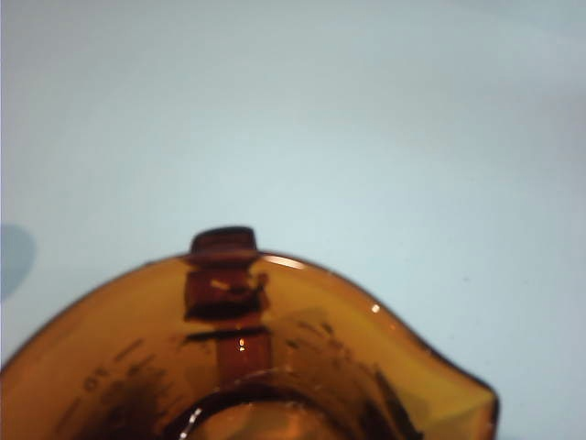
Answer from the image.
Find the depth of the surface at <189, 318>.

3.0 inches or so.

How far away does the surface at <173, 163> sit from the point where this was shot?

I'd say 7.7 inches.

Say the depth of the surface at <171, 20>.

The depth is 11.3 inches.

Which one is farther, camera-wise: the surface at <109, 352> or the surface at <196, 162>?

The surface at <196, 162> is further away.

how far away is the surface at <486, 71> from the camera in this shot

I'd say 8.9 inches.

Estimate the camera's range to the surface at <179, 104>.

That's 8.8 inches.

